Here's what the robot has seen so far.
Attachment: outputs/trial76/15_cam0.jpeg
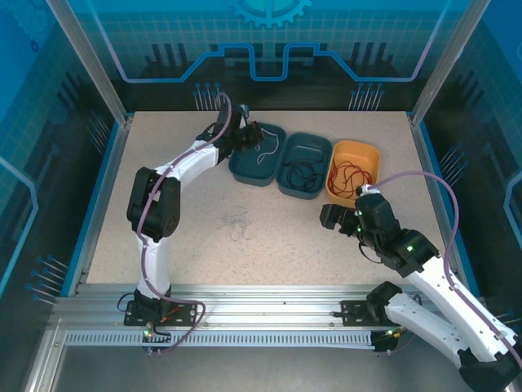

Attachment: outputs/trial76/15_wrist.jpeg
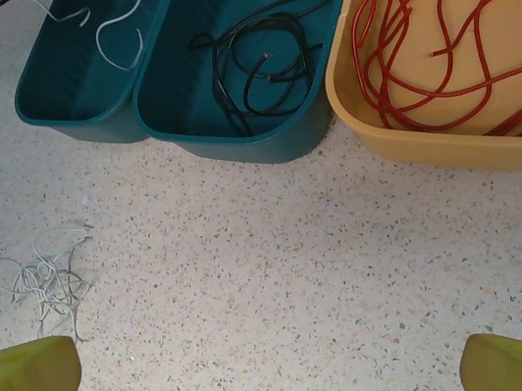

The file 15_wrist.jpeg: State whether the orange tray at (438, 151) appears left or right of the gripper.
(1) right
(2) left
(1) right
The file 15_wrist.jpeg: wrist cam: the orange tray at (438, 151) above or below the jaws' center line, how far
0.5 centimetres up
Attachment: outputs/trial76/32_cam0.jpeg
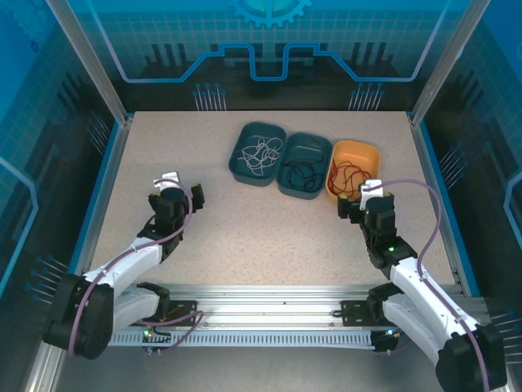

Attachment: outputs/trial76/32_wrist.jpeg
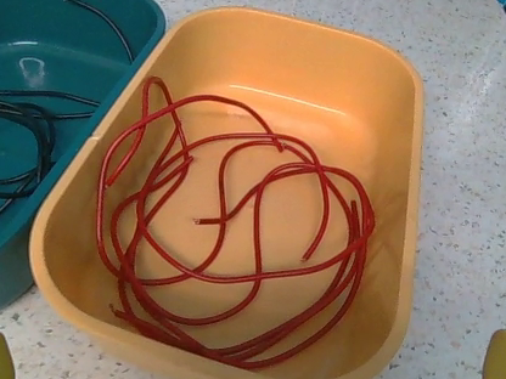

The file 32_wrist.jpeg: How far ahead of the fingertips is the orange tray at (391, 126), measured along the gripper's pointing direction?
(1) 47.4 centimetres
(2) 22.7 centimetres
(2) 22.7 centimetres
